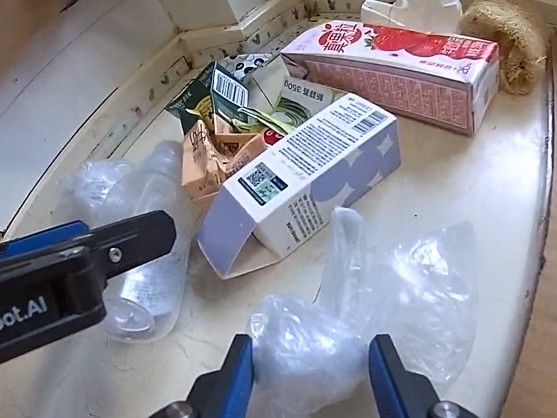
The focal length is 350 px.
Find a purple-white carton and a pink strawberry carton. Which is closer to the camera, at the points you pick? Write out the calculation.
Purple-white carton: pixel (305, 178), depth ≈ 14.6 cm
Pink strawberry carton: pixel (397, 75), depth ≈ 16.6 cm
Depths: 14.6 < 16.6
Closer: purple-white carton
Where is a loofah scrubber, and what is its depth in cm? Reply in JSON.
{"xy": [512, 40], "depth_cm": 15.6}
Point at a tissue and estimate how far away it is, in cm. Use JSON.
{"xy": [420, 6], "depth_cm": 18.8}
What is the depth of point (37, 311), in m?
0.064
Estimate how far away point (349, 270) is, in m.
0.127
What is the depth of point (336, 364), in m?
0.110
